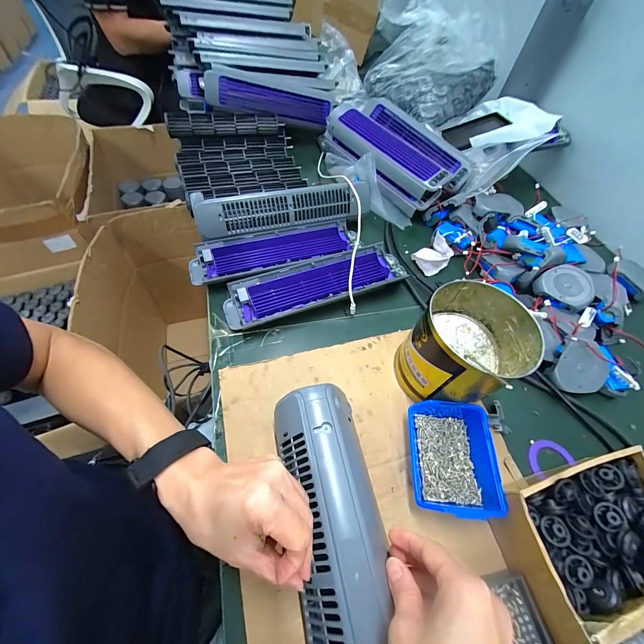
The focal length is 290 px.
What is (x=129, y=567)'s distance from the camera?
0.30 m

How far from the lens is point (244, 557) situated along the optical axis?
0.696 ft

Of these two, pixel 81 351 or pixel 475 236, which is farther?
pixel 475 236

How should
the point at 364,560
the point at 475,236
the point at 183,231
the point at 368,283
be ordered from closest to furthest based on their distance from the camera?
the point at 364,560 → the point at 368,283 → the point at 475,236 → the point at 183,231

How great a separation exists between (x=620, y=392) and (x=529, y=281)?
198mm

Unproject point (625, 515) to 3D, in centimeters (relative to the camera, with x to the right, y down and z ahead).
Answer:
(28.1, 17.9, 26.9)

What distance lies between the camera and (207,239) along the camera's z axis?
0.46 meters

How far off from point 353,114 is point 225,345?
549 mm

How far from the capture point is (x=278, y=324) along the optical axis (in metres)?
0.43

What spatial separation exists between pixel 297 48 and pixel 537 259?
24.12 inches

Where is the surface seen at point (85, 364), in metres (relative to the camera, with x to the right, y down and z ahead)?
(-0.221, 0.039, 0.272)

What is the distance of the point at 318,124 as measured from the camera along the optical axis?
0.65m

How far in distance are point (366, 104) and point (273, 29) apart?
0.22 m

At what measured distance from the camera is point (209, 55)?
0.55m

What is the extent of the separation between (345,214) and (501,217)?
1.009ft

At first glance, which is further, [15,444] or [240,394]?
[240,394]

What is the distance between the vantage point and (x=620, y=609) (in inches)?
9.23

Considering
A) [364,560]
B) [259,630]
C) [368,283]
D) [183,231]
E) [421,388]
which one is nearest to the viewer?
[364,560]

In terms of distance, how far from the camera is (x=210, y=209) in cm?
44.9

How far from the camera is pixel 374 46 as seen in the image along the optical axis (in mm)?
993

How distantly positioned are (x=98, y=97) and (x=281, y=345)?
1.13 meters

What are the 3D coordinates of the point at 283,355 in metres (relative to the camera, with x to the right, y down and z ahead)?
(-0.053, 0.046, 0.397)

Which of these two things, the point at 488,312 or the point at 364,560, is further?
the point at 488,312
